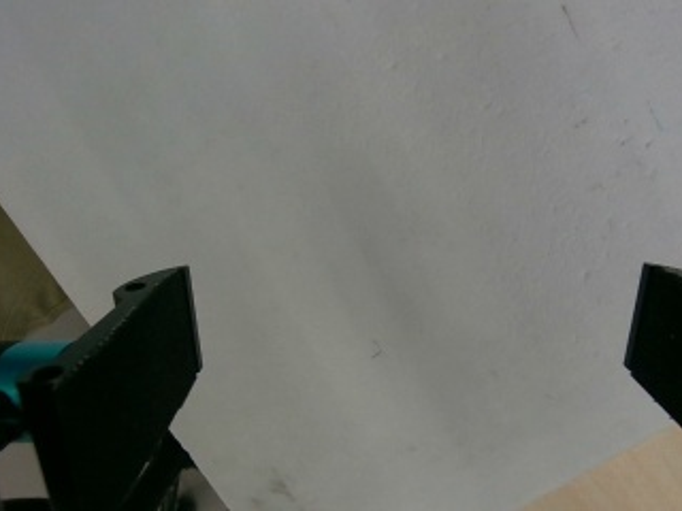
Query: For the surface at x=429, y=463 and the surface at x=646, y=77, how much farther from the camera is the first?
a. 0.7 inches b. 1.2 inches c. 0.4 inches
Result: b.
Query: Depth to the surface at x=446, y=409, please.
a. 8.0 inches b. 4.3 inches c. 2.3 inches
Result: a.
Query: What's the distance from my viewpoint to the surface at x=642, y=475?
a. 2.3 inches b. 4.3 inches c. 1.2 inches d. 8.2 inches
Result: d.
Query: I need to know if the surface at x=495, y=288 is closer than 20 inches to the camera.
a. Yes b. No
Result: a.
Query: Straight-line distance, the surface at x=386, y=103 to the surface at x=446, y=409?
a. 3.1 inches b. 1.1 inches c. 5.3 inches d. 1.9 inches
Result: c.
